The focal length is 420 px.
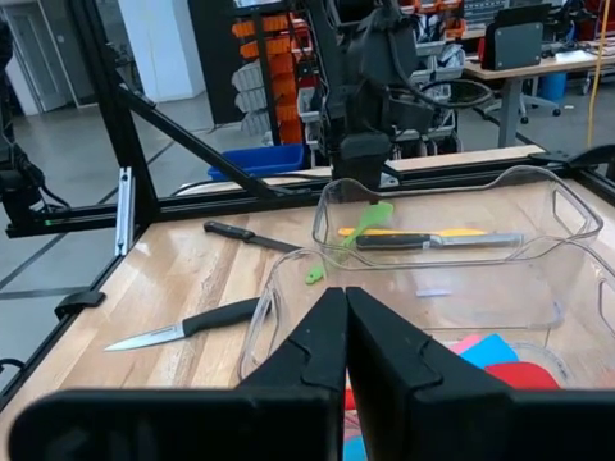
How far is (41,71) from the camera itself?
534.4 centimetres

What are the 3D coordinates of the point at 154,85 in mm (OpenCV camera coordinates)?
(-1951, -1852, 5147)

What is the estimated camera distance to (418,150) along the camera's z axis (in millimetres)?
2410

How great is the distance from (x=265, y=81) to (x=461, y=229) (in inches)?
93.92

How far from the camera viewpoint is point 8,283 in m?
2.471

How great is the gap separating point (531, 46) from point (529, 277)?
7.035 feet

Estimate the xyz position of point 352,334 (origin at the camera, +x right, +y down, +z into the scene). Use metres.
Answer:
(0.009, 0.021, 0.084)

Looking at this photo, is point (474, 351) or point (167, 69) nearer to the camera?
point (474, 351)

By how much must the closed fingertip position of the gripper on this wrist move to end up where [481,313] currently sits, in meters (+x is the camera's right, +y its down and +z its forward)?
(0.173, 0.068, 0.319)

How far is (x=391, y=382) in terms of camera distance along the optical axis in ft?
0.211

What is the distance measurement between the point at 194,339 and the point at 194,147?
355mm

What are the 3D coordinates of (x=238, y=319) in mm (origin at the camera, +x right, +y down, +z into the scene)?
(-78, 102, 465)

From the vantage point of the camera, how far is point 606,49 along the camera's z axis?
2177mm

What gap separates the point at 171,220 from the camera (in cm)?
75.0

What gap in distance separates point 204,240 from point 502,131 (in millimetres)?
2574

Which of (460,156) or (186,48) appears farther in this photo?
(186,48)

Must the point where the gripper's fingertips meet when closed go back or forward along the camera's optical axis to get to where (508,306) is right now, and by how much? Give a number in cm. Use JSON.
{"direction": "forward", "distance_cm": 31.3}

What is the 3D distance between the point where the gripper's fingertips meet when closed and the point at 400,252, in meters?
0.458

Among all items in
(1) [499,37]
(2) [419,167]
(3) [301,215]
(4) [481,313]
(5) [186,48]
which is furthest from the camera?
(5) [186,48]

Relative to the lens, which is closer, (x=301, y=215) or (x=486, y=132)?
(x=301, y=215)

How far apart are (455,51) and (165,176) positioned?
7.620 ft

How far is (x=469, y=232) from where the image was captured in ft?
1.870

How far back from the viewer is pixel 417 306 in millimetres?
449

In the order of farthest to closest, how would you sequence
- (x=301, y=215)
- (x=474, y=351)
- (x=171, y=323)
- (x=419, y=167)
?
(x=419, y=167) → (x=301, y=215) → (x=171, y=323) → (x=474, y=351)

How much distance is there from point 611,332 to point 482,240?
192 millimetres

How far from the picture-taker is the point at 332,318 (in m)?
0.083

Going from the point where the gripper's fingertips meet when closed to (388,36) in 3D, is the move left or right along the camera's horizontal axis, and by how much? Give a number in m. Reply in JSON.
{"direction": "right", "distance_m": 0.080}
